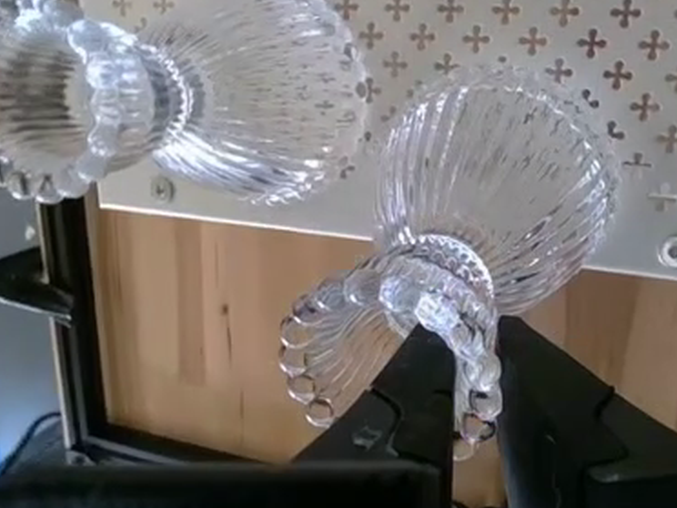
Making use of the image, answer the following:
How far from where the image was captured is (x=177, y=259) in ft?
1.38

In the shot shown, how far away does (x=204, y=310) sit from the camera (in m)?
0.42

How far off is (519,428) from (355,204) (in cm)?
12.0

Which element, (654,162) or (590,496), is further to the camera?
(654,162)

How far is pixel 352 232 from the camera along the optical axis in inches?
7.54

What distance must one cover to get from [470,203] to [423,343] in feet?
0.15

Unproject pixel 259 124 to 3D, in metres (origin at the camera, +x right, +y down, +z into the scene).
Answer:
(-0.022, -0.037, 0.173)

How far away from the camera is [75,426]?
480mm

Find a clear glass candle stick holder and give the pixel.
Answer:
(479,219)

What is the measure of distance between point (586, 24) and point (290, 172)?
93 mm

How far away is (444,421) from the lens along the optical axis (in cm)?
6.7

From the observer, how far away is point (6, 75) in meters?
0.12

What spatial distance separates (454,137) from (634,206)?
0.203 feet

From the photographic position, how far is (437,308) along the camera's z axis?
98 mm

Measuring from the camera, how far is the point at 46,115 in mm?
120

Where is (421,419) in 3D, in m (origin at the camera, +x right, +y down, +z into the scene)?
(0.010, 0.019, 0.068)

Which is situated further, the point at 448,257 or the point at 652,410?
the point at 652,410

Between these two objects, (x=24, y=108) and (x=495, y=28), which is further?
(x=495, y=28)
